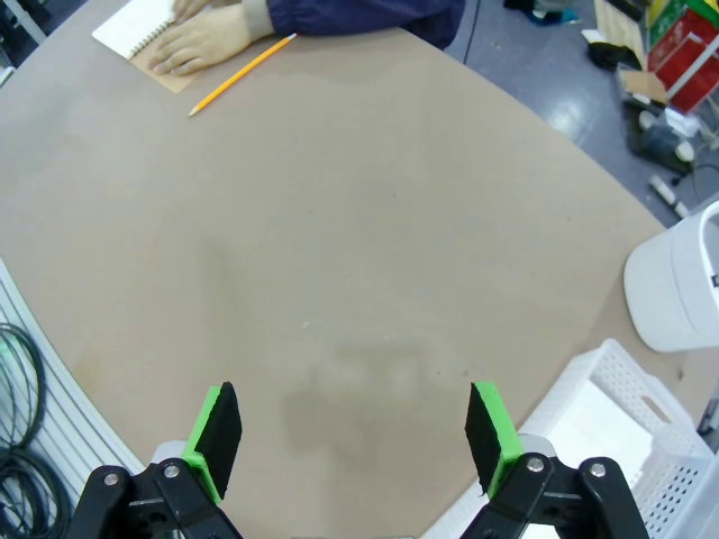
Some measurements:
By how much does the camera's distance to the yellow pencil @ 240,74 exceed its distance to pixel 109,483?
by 0.37 meters
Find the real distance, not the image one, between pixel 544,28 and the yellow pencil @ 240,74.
1.80 meters or so.
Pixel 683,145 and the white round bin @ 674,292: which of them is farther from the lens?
Pixel 683,145, I'd say.
